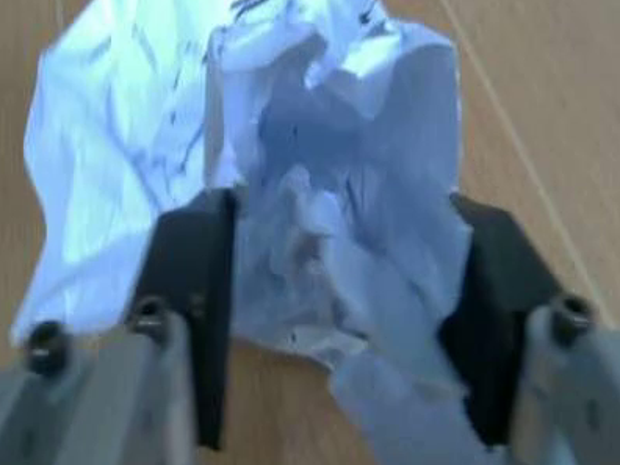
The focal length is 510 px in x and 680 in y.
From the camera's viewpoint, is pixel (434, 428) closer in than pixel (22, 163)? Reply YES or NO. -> YES.
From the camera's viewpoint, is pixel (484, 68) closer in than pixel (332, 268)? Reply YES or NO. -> NO.
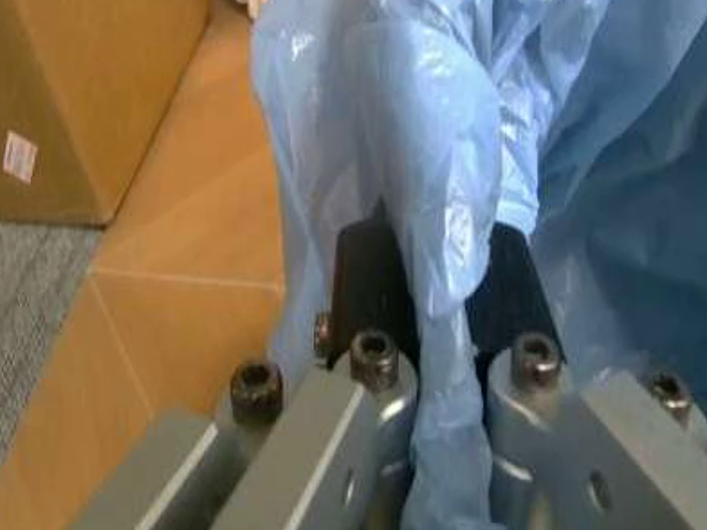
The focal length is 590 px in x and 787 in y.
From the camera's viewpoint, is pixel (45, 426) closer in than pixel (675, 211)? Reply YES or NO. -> NO.
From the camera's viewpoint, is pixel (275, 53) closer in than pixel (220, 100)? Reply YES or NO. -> YES.
